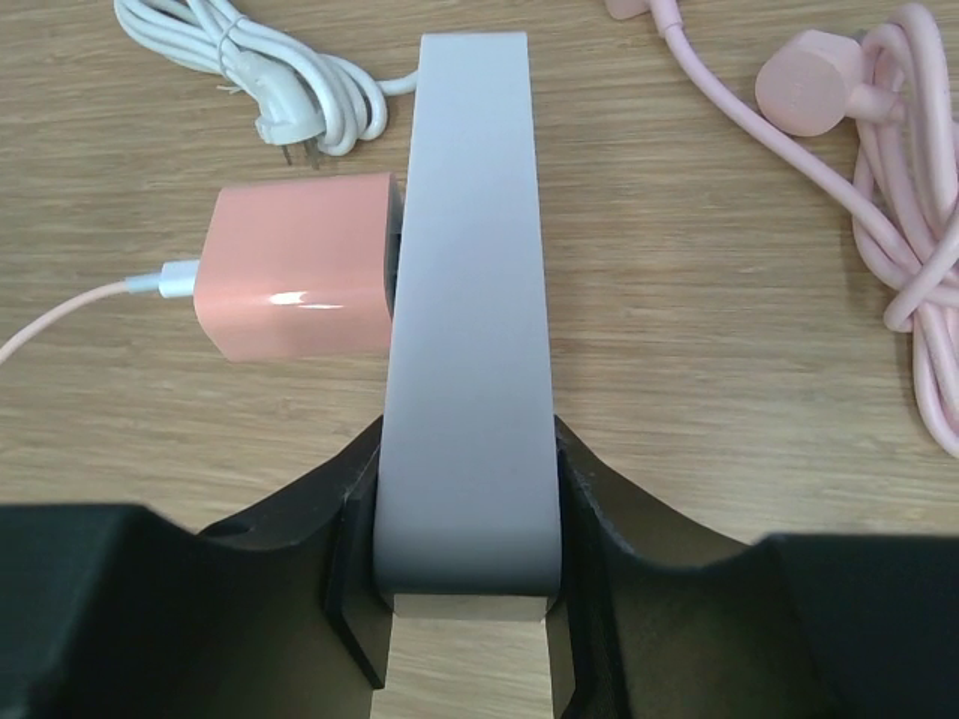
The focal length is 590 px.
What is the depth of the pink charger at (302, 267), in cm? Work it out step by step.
True size ≈ 4.3 cm
Endpoints: (196, 276), (396, 260)
Size in the image = √((396 - 196)² + (276 - 260)²) = 201 px
Distance = focal length × true size / size in the image = 590 × 4.3 / 201 = 12.6 cm
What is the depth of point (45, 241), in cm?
34.7
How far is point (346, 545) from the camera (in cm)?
8.1
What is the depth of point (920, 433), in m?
0.23
